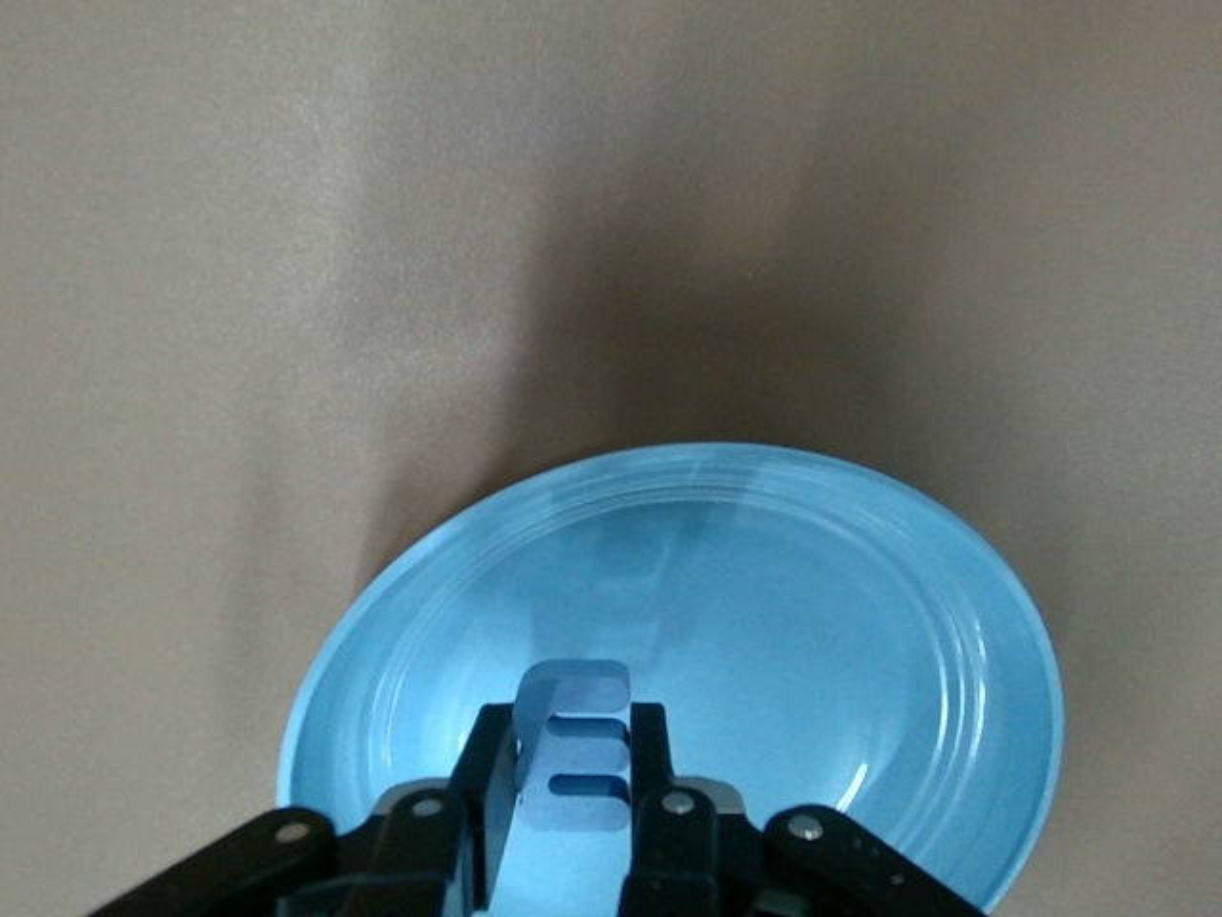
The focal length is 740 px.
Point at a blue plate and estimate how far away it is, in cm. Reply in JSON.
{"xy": [837, 648], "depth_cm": 19.6}
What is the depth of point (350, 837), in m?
0.117
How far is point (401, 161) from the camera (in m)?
0.156
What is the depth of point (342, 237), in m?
0.159
